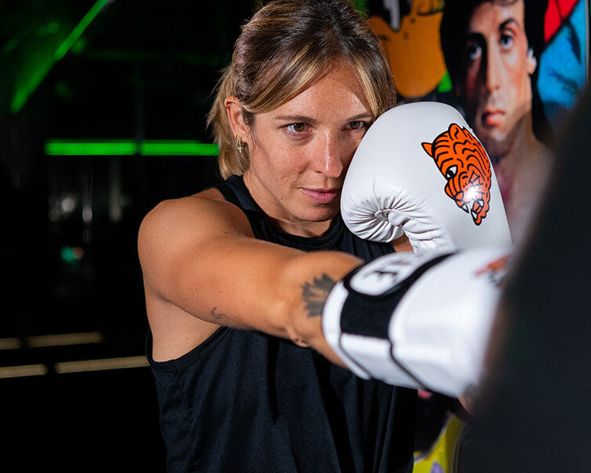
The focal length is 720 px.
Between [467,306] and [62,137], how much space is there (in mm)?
6671

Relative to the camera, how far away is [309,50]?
1176 millimetres

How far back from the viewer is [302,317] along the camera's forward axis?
69 cm

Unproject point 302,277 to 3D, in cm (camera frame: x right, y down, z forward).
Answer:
(1, 4, 72)

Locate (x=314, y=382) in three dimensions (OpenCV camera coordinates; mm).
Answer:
(32, 242, 1195)

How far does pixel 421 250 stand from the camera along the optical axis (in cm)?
109

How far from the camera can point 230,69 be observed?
1388mm

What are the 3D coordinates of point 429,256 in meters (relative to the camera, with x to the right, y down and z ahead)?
(0.12, 0.02, 0.62)

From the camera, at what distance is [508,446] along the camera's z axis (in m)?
0.40

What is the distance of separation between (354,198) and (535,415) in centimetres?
69

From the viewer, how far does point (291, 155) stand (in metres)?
1.22

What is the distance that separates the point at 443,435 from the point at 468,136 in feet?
3.78

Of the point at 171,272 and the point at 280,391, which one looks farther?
the point at 280,391

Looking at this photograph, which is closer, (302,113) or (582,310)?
(582,310)

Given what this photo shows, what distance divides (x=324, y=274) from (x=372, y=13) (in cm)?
175

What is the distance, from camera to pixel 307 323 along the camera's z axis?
0.69 meters

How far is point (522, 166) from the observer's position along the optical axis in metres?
1.62

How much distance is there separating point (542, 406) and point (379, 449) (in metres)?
0.90

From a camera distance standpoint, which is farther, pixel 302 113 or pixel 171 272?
pixel 302 113

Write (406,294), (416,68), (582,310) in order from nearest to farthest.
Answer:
(582,310)
(406,294)
(416,68)

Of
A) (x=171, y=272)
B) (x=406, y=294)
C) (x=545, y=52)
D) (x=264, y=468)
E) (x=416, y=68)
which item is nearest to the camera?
(x=406, y=294)

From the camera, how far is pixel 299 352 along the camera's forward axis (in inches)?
47.4

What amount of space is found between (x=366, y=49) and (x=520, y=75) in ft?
1.78
